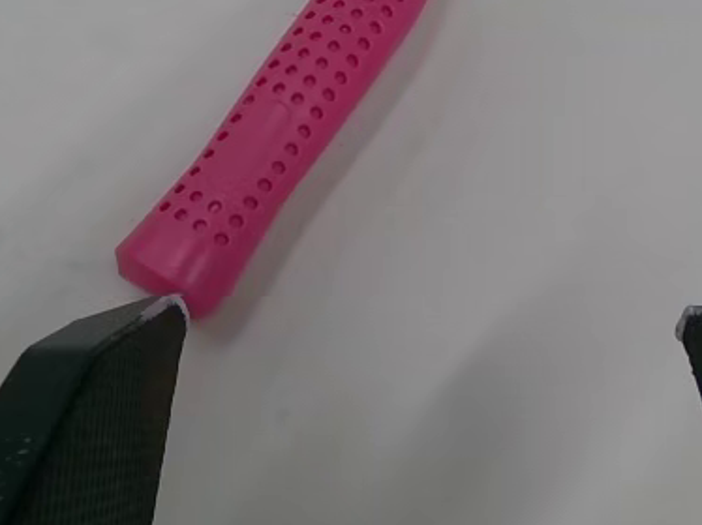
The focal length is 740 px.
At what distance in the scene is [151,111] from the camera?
153 mm

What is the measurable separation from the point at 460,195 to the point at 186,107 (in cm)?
6.1

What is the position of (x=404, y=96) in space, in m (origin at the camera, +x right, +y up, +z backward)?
(0.012, 0.037, -0.163)

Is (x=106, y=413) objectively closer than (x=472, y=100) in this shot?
Yes

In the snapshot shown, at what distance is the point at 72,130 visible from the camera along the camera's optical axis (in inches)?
5.87

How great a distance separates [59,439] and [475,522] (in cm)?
9.8

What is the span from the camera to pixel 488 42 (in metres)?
0.169

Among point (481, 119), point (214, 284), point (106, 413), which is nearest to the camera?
point (106, 413)

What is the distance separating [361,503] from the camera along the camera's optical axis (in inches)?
5.47

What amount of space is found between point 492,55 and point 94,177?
9.1cm

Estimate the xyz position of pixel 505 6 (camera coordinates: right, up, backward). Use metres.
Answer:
(0.037, 0.060, -0.172)

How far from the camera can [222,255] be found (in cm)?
13.9

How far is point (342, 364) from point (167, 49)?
76 mm

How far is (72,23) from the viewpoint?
0.154 m

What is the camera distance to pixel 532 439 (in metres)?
0.145

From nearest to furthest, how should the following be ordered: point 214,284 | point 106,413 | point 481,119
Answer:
1. point 106,413
2. point 214,284
3. point 481,119

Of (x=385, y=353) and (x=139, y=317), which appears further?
(x=385, y=353)

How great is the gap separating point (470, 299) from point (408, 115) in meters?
0.043

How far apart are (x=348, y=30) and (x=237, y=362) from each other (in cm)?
7.1

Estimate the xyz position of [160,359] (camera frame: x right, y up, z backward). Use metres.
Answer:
(-0.024, -0.012, -0.093)

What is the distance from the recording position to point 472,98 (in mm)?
165

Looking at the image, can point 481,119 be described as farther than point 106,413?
Yes

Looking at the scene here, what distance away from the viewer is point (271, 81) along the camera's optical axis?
0.147 metres
